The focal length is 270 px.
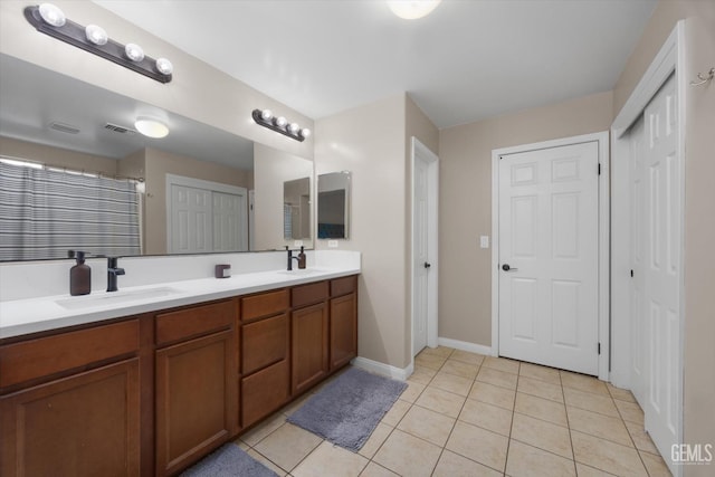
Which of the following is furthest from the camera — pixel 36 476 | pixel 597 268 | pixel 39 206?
pixel 597 268

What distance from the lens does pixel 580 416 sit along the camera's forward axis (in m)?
1.82

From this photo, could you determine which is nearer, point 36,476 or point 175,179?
point 36,476

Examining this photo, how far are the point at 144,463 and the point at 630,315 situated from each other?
3167mm

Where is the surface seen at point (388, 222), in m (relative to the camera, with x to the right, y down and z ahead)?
(0.27, -0.14, 2.35)

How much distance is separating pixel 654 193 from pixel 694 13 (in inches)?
34.9

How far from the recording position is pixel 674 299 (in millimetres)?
1299

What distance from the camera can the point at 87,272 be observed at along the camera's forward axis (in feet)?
4.37

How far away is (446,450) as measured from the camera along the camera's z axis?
152 centimetres

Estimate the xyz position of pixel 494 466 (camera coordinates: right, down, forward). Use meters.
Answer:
(0.72, 1.19, 1.42)

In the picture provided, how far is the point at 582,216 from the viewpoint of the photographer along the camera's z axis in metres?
2.34

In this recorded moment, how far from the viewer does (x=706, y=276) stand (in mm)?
1045

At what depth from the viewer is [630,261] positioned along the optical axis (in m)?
2.09

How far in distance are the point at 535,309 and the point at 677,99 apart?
6.12 feet

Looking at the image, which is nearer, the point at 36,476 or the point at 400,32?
the point at 36,476

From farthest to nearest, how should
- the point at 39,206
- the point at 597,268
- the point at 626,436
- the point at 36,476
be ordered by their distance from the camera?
the point at 597,268, the point at 626,436, the point at 39,206, the point at 36,476

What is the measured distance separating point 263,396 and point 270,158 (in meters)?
1.81

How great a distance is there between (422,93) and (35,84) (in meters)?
2.37

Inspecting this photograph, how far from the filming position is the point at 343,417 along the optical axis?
1.78 meters

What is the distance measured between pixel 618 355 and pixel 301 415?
2482mm

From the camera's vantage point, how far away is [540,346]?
253 centimetres

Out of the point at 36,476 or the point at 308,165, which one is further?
the point at 308,165

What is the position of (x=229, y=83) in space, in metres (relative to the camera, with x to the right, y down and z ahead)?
(-0.96, -1.17, 2.04)
